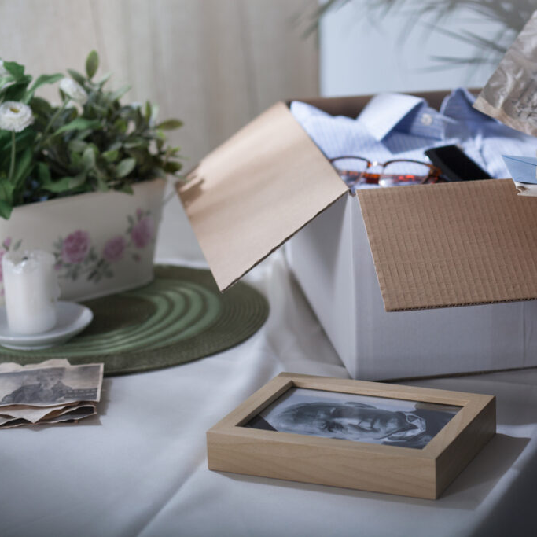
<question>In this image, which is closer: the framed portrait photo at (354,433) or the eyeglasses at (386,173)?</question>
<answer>The framed portrait photo.</answer>
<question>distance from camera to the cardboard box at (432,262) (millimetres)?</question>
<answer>1054 millimetres.</answer>
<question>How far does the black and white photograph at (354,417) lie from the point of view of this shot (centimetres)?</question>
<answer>98.7 centimetres.</answer>
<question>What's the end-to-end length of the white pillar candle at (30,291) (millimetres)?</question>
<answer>93 millimetres.</answer>
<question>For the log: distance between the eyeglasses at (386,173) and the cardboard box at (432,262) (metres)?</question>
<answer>0.313 metres.</answer>
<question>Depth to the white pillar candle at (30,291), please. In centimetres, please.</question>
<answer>121.2 centimetres.</answer>
